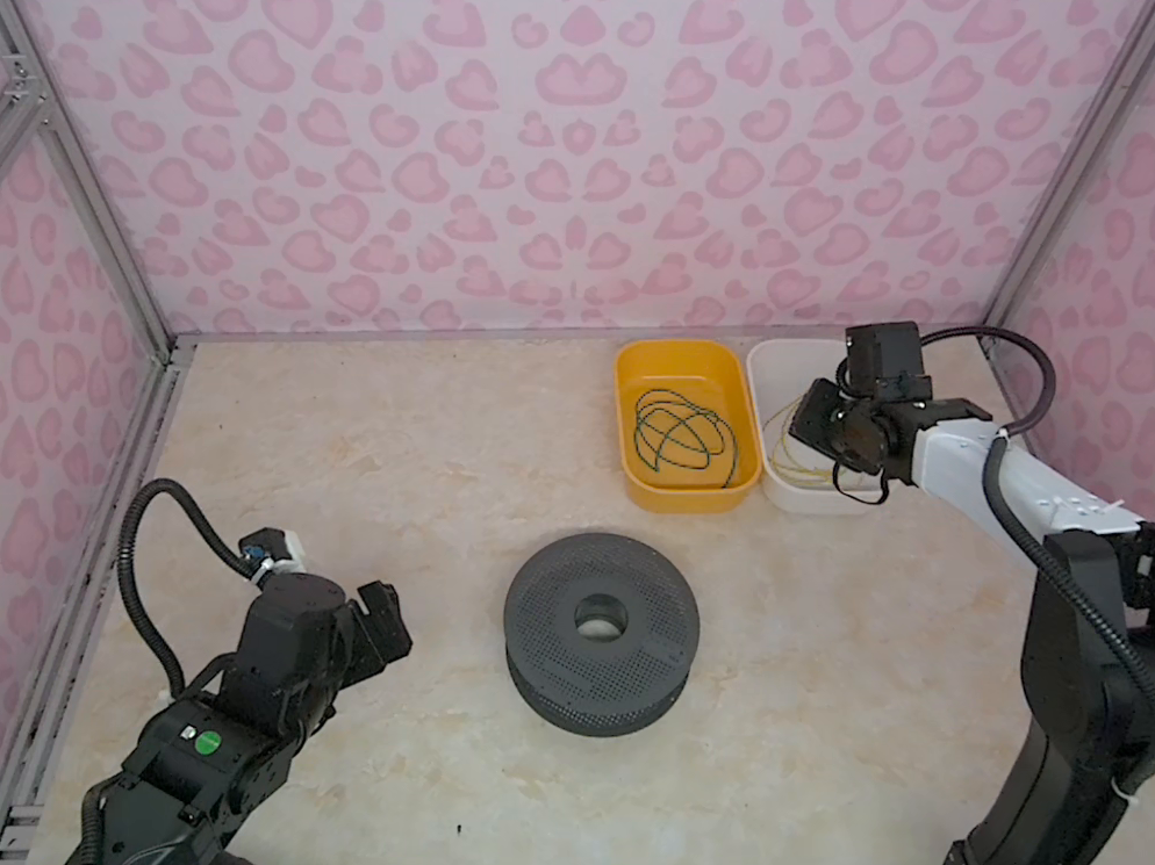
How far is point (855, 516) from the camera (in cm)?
103.6
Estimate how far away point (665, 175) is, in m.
1.077
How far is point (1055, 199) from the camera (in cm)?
107.7
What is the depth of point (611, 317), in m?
1.252
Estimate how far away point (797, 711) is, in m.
0.893
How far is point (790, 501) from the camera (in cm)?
103.0
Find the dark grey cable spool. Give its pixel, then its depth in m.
(574, 683), 0.844 m
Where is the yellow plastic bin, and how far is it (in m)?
(689, 413), 1.119 m
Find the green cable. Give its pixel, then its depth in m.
(669, 427), 1.111 m
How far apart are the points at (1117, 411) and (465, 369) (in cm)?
80.3
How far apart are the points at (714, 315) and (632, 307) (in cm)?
12.2
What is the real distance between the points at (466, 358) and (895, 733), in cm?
69.4
